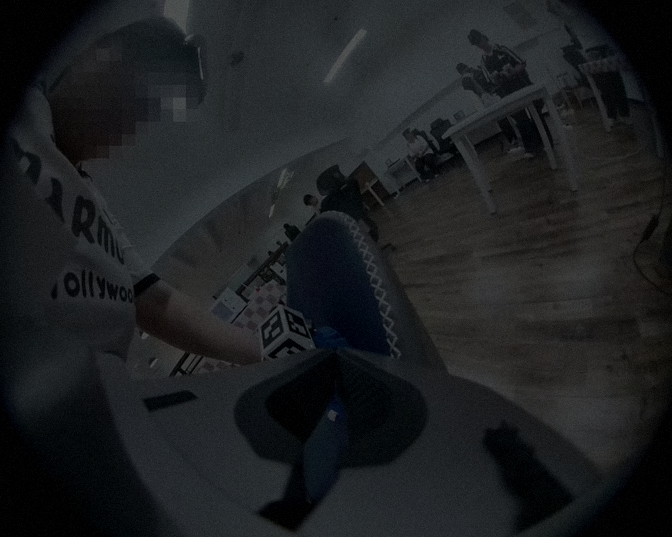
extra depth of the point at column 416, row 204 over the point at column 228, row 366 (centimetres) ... 155.3
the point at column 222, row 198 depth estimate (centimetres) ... 200.7
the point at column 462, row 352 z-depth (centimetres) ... 58.3
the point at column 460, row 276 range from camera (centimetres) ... 90.6
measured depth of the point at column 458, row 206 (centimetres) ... 150.1
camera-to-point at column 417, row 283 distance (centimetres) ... 117.7
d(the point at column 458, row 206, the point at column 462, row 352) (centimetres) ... 165.6
